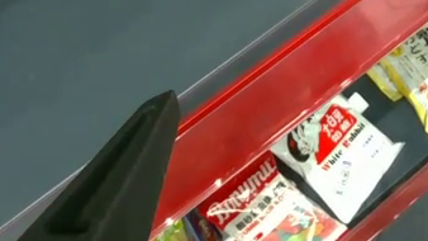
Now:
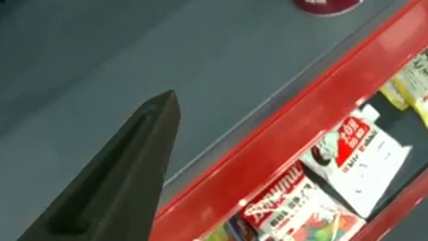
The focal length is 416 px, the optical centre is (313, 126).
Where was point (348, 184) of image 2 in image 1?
[329, 184]
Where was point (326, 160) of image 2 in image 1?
[304, 155]
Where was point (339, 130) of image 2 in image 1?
[321, 120]
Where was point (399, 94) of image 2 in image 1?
[392, 82]
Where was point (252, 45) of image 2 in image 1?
out of view
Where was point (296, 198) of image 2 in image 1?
[268, 198]
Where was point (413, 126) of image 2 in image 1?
[406, 120]
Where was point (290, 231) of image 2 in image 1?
[259, 236]
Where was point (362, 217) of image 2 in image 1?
[343, 222]
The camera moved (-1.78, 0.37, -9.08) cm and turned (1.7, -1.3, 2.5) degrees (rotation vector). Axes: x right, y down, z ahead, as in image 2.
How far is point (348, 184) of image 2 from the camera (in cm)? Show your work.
Same point in image 1: (329, 184)
Lens distortion: small
Corrected for the turn = (329, 184) rotated by (-1.7, 1.3, -2.5) degrees = (341, 196)
Disparity in y = 196 - 184 = 12 px
Pixels from centre = 196 - 126 = 70 px
Depth = (focal length * move down - pixels from centre * move ahead) / disparity = (416 * 0.37 - 70 * (-9.08)) / 12 = (153.92 - (-635.6)) / 12 = 789.52 / 12 = 65.8 cm
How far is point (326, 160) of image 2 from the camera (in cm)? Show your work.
Same point in image 1: (304, 155)
Lens distortion: small
Corrected for the turn = (304, 155) rotated by (-1.7, 1.3, -2.5) degrees = (315, 168)
Disparity in x = 315 - 326 = -11 px
Pixels from centre = 315 - 313 = 2 px
Depth = (focal length * move right - pixels from centre * move ahead) / disparity = (416 * (-1.78) - 2 * (-9.08)) / (-11) = (-740.48 - (-18.16)) / (-11) = -722.32 / (-11) = 65.7 cm
